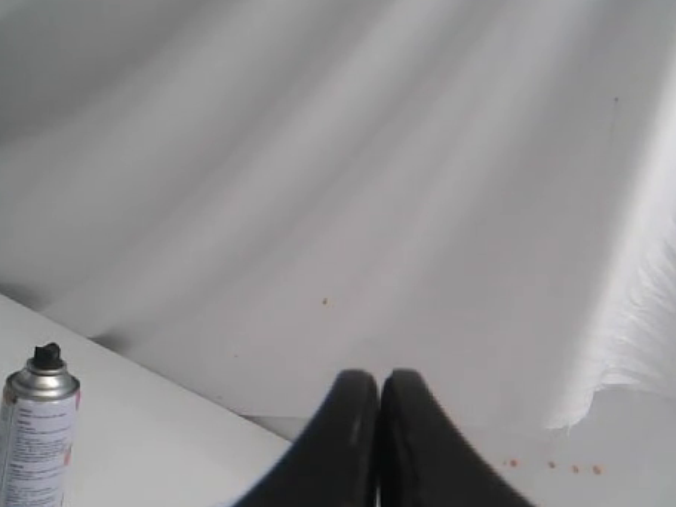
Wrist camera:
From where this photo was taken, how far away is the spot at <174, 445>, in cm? Somewhere near 82.9 centimeters.
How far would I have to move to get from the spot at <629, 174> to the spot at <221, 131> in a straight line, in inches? roughly 18.9 inches
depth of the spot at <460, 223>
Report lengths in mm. Estimated at 732 millimeters.
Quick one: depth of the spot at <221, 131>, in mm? That's 890 millimeters.
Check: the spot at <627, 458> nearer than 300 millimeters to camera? No.
